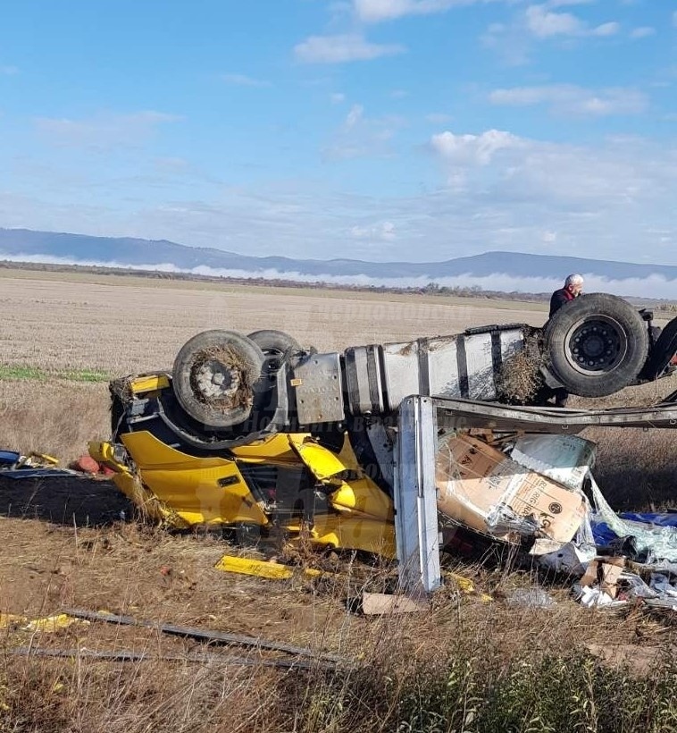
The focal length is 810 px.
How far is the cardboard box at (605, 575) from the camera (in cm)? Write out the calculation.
Edges: (622, 558), (608, 595)
Actual size ≈ 27.5 cm
Apparent size = √((622 - 608)² + (595 - 558)²) = 40 px
Depth = focal length × actual size / apparent size = 810 × 27.5 / 40 = 556.9 cm
